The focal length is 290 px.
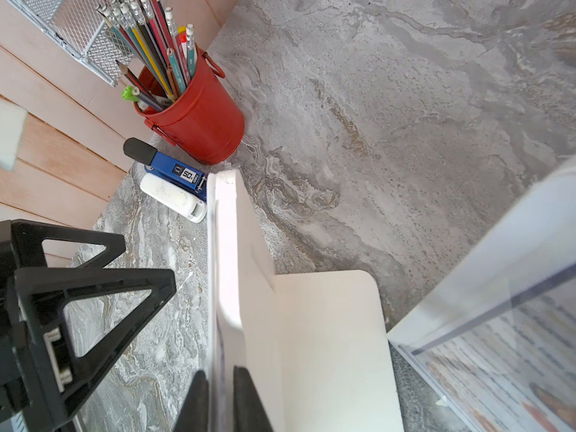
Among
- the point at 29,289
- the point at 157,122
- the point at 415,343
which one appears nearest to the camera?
the point at 29,289

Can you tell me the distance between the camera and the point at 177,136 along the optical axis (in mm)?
329

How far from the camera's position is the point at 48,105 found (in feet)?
1.205

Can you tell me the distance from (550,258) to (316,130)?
278 mm

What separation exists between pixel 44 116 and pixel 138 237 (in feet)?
0.730

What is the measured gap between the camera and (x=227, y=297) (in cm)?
10.0

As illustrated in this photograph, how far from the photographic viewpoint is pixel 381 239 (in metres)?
0.298

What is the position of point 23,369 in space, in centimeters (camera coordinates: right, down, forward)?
(-11.2, 6.1, 9.9)

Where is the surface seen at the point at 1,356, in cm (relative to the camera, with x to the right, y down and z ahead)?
(-12.4, 5.8, 10.0)

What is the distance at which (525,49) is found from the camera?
1.021ft

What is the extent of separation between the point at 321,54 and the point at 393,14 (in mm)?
82

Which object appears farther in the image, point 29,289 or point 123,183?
point 123,183

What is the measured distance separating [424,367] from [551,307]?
0.151 metres

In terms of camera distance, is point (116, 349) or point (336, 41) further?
point (336, 41)

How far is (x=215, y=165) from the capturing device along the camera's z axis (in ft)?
1.294

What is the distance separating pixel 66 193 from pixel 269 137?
0.369 metres

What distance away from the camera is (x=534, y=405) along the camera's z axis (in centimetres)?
16.1

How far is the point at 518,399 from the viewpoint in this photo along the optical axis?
0.168 m

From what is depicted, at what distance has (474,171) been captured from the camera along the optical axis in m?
0.292

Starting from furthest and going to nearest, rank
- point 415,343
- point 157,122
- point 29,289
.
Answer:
1. point 157,122
2. point 415,343
3. point 29,289

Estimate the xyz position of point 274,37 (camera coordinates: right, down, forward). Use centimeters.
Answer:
(-2.4, -24.1, 42.6)

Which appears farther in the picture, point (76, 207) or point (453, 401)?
point (76, 207)

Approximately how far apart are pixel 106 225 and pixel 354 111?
0.407 m
